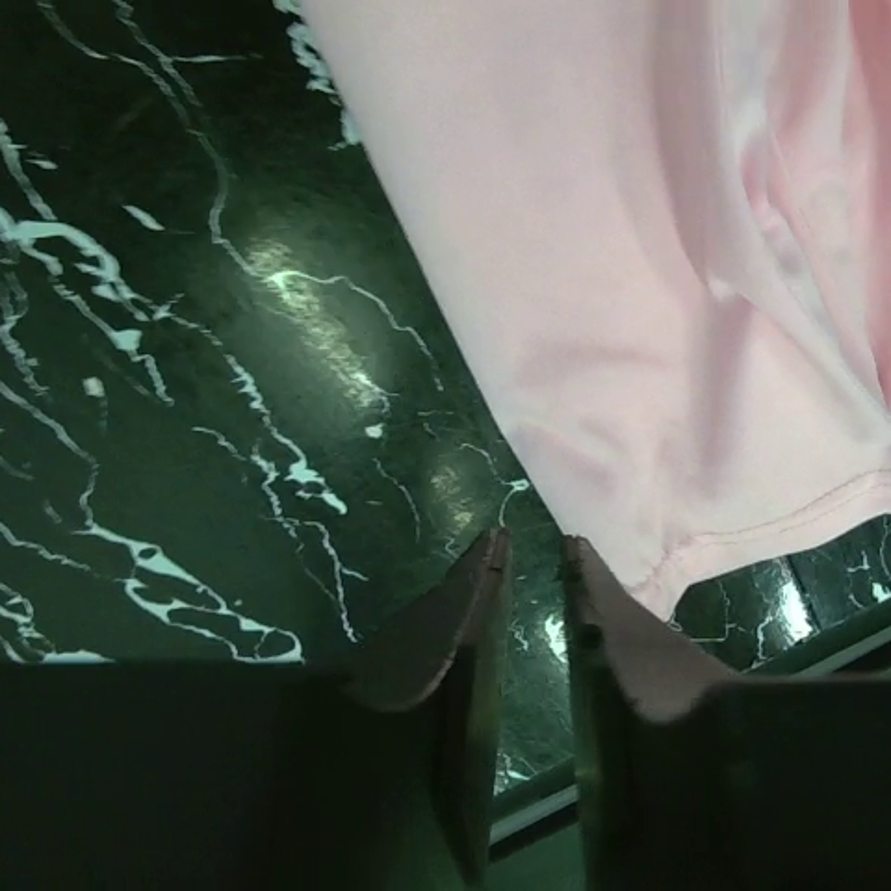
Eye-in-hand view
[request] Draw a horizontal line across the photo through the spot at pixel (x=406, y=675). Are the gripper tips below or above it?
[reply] In the photo, the gripper tips are above the spot at pixel (x=406, y=675).
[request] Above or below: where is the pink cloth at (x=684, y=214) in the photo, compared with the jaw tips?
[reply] In the photo, the pink cloth at (x=684, y=214) is above the jaw tips.
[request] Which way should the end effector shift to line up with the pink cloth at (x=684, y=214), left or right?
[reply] Right for the pink cloth at (x=684, y=214).
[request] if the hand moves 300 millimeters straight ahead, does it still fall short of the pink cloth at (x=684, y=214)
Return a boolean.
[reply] False
